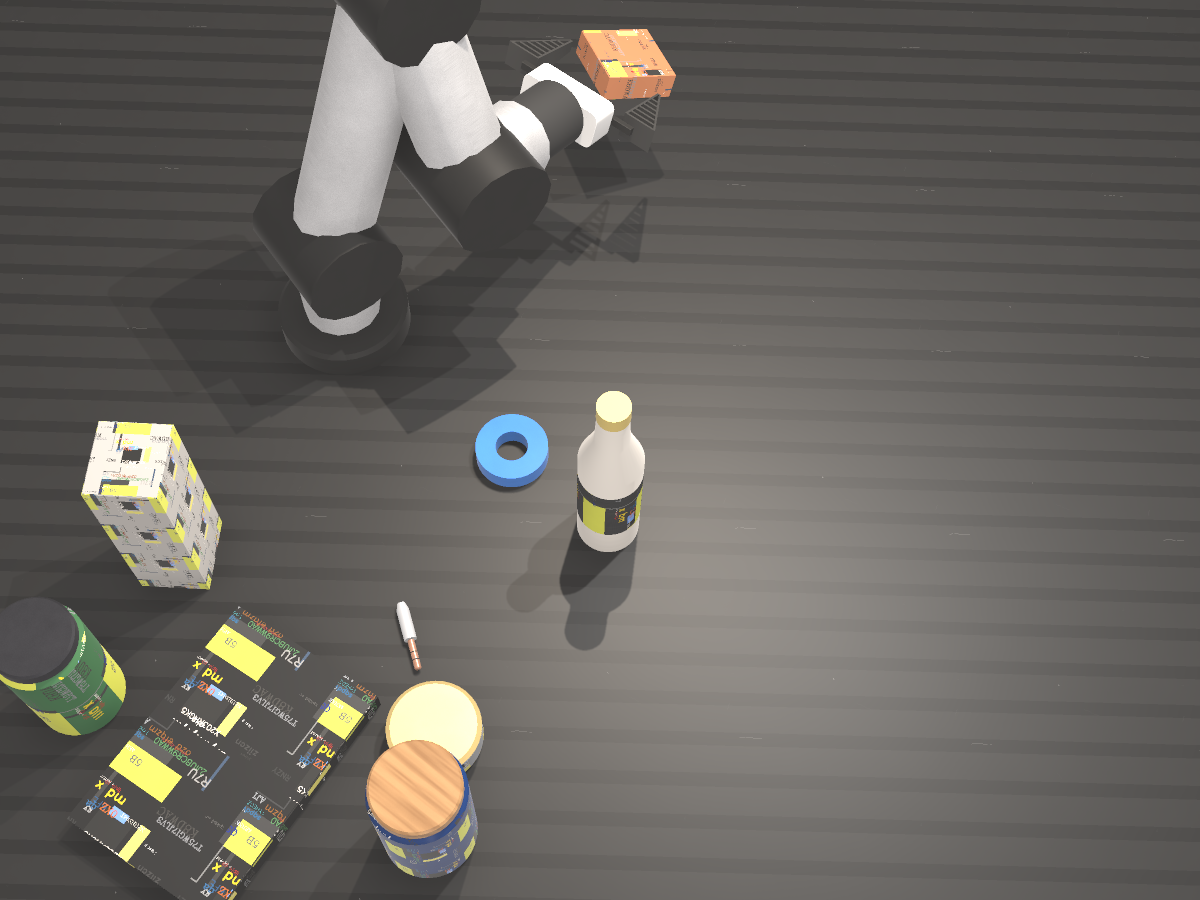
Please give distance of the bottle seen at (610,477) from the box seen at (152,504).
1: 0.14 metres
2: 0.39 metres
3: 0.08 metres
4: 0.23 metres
2: 0.39 metres

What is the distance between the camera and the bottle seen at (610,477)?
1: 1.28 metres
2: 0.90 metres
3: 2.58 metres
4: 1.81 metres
1: 1.28 metres

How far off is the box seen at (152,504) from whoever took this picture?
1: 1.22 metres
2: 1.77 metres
1: 1.22 metres

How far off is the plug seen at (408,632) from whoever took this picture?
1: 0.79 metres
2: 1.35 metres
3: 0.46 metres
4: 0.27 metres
2: 1.35 metres

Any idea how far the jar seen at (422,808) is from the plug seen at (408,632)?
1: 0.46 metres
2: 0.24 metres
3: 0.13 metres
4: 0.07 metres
2: 0.24 metres

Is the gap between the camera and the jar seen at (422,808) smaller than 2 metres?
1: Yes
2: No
1: Yes

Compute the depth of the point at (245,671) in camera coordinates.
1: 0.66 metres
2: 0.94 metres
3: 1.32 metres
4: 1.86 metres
3: 1.32 metres

